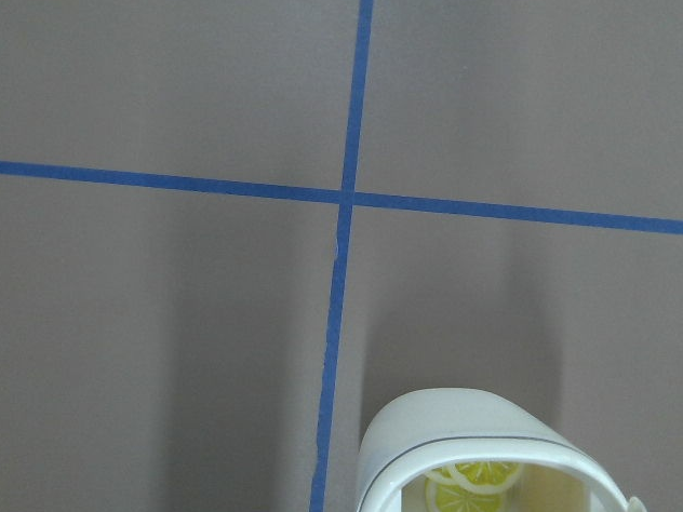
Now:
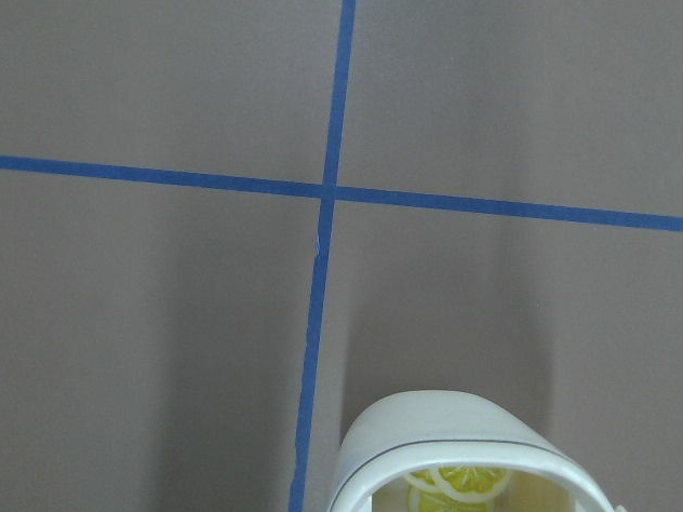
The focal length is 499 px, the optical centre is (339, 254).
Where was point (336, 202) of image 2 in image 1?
[354, 207]
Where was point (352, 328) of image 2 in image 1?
[370, 329]
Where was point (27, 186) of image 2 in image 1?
[53, 193]
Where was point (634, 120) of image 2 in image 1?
[641, 127]
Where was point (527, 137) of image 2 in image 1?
[538, 144]
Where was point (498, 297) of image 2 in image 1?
[510, 298]
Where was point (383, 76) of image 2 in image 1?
[398, 85]
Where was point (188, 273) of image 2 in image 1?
[212, 277]
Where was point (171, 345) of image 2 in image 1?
[196, 346]
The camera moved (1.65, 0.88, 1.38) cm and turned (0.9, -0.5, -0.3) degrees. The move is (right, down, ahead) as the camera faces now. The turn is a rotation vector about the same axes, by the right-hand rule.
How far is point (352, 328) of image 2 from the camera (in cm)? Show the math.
Match in image 1: (370, 329)
Lens distortion: small
Without the rotation = (370, 329) rotated by (-0.9, 0.5, 0.3) degrees = (374, 337)
Disparity in x = 374 - 352 = 22 px
Pixels from centre = 374 - 339 = 35 px
Depth = (focal length × move right - pixels from centre × move ahead) / disparity = (499 × 1.65 - 35 × 1.38) / 22 = (823.35 - 48.3) / 22 = 775.05 / 22 = 35.2 cm
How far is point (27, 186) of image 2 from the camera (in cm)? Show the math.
Match in image 1: (53, 193)
Lens distortion: small
Without the rotation = (53, 193) rotated by (-0.9, 0.5, 0.3) degrees = (60, 200)
Disparity in x = 60 - 27 = 33 px
Pixels from centre = 60 - 339 = -279 px
Depth = (focal length × move right - pixels from centre × move ahead) / disparity = (499 × 1.65 - (-279) × 1.38) / 33 = (823.35 - (-385.02)) / 33 = 1208.37 / 33 = 36.6 cm
